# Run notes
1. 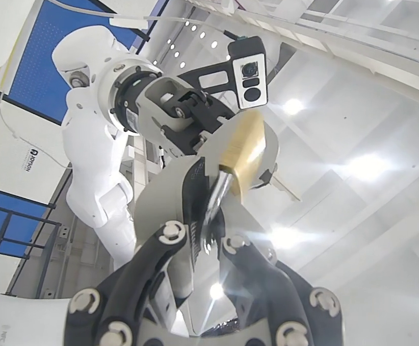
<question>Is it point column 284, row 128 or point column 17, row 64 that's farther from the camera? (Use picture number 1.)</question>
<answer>point column 284, row 128</answer>
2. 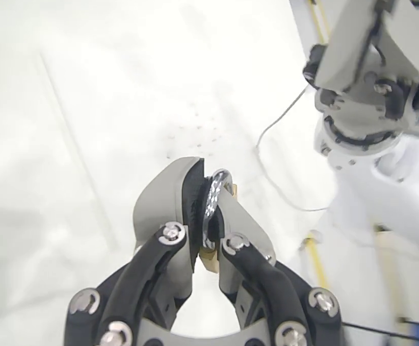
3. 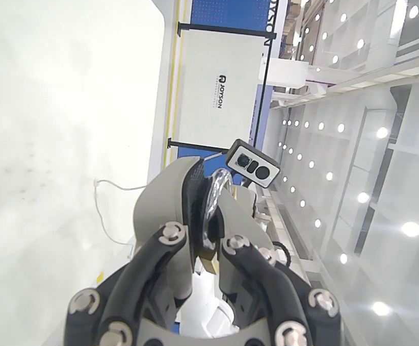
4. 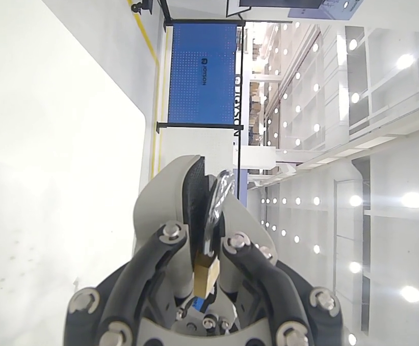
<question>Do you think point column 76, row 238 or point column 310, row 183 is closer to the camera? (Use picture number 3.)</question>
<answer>point column 76, row 238</answer>
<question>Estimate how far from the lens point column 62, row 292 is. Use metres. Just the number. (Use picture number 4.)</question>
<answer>0.36</answer>
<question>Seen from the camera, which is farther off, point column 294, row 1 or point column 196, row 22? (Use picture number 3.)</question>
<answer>point column 294, row 1</answer>
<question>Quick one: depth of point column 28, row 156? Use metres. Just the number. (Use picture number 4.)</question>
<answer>0.28</answer>
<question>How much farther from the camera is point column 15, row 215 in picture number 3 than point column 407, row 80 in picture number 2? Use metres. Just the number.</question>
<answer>0.14</answer>
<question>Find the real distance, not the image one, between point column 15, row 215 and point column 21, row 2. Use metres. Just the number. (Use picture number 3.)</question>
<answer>0.22</answer>
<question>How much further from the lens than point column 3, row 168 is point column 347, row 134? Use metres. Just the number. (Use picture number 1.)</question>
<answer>2.83</answer>
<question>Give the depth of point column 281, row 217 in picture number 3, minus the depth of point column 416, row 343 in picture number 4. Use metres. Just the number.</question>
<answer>3.92</answer>
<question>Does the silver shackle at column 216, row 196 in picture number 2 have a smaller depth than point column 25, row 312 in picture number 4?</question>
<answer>yes</answer>
